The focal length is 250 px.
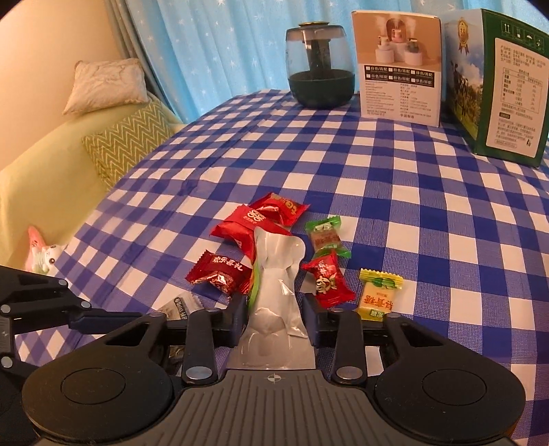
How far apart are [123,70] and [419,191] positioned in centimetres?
138.4

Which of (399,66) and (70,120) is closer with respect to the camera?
(399,66)

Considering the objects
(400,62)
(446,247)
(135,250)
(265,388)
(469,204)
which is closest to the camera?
(265,388)

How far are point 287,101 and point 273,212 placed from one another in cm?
37.2

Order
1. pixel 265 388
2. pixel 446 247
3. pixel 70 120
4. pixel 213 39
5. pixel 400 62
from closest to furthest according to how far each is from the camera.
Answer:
pixel 265 388
pixel 446 247
pixel 400 62
pixel 213 39
pixel 70 120

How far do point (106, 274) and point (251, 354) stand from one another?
20.7 centimetres

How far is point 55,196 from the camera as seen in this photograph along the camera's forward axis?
0.81 meters

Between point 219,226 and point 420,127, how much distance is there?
1.066 feet

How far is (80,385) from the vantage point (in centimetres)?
4.1

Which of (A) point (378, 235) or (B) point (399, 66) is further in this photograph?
(B) point (399, 66)

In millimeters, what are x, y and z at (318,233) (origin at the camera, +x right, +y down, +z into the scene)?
(36, -3, 199)

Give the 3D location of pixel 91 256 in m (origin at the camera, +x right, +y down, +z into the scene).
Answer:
(-0.226, 0.023, 0.261)

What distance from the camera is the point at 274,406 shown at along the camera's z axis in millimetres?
46

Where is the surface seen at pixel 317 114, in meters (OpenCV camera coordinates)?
(0.076, -0.212, 0.403)

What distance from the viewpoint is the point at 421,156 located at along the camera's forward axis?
263 millimetres

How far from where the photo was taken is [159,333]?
7.4 centimetres

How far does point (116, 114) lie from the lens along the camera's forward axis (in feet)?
3.05

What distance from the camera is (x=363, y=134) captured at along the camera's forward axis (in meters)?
0.32

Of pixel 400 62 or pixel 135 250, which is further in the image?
pixel 400 62

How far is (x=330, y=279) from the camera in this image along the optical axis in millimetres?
165

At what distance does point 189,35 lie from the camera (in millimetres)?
795

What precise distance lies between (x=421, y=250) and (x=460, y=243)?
0.04 m

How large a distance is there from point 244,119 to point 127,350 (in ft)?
1.52
